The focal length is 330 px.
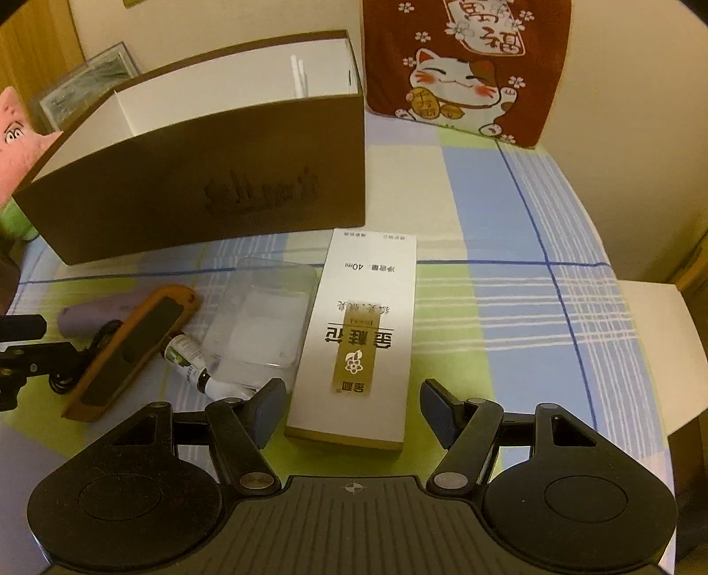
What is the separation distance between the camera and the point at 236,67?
0.319m

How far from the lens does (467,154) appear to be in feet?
1.069

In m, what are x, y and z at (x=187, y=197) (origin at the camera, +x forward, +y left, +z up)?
(0.221, 0.126, 0.083)

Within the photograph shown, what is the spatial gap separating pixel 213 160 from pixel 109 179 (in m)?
0.093

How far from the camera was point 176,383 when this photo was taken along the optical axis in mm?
202

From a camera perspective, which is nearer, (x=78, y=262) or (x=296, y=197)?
(x=296, y=197)

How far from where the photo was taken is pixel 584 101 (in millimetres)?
468

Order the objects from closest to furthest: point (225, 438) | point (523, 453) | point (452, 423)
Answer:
point (225, 438)
point (452, 423)
point (523, 453)

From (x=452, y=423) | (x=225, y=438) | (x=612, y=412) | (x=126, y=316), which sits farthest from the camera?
(x=126, y=316)

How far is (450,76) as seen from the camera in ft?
0.973

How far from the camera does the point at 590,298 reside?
224mm

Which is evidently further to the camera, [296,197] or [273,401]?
[296,197]

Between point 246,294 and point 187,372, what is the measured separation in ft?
0.253

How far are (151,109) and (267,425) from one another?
1.560 ft

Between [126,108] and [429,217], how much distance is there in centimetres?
44.8

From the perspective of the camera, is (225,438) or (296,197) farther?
(296,197)

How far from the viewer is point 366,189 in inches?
11.63

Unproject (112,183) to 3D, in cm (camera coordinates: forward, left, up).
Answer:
(19.4, 18.7, 9.5)

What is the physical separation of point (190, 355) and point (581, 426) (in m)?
0.202

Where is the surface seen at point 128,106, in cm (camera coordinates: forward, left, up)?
(32.8, 32.3, 28.7)

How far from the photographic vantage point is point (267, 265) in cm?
25.3

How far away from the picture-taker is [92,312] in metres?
0.212

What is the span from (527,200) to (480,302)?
144 mm
